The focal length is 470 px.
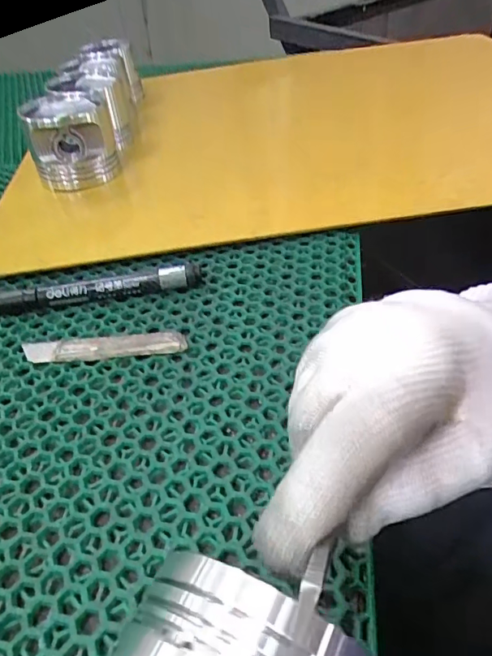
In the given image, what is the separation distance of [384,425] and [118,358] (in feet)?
0.648

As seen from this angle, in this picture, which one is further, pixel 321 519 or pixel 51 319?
pixel 51 319

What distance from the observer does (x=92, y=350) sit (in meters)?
0.293

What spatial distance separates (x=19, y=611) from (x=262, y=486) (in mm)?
113

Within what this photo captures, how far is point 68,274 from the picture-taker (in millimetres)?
358

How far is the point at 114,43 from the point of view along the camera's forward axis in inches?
23.98

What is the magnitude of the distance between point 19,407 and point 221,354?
120 mm

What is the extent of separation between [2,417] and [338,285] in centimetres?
22.4

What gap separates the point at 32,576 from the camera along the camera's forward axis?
204 millimetres

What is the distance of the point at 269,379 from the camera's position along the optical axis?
270 mm

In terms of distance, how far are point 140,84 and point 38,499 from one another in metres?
0.567

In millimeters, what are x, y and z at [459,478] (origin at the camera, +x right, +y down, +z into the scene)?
(66, 46, 144)

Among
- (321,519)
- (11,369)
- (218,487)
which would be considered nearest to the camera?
(321,519)

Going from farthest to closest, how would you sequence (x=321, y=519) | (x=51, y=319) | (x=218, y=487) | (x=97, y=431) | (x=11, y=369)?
(x=51, y=319) → (x=11, y=369) → (x=97, y=431) → (x=218, y=487) → (x=321, y=519)

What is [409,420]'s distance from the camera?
133mm

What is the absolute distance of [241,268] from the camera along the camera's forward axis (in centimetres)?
34.6

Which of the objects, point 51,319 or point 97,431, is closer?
point 97,431

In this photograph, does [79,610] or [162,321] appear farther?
[162,321]

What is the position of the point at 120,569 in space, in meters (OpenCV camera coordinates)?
(-0.054, 0.105, 0.203)

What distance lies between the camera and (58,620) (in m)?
0.189

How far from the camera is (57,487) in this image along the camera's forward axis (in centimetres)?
23.1

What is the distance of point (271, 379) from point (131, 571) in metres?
0.120

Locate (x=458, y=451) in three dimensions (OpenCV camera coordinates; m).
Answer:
(0.066, 0.038, 0.145)
